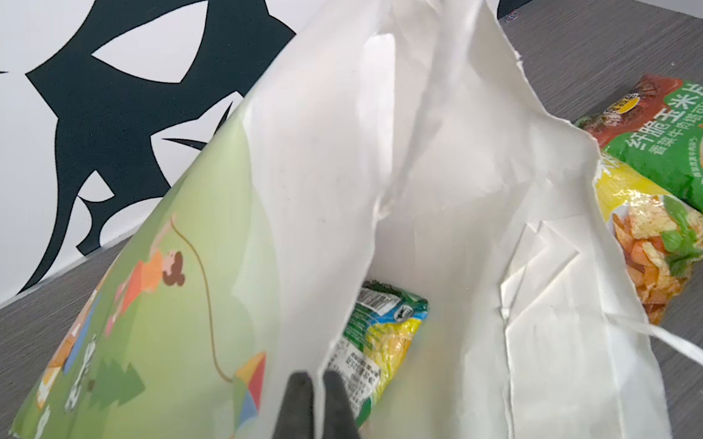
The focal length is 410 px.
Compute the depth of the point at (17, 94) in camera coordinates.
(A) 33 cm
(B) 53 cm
A
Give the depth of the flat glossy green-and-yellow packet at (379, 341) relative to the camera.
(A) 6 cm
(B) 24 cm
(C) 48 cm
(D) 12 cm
B
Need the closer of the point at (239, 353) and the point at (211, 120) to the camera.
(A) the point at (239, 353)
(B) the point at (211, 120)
A
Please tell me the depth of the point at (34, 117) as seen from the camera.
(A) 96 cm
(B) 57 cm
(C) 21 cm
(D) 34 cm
D
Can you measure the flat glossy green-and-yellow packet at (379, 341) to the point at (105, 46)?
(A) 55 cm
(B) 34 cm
B
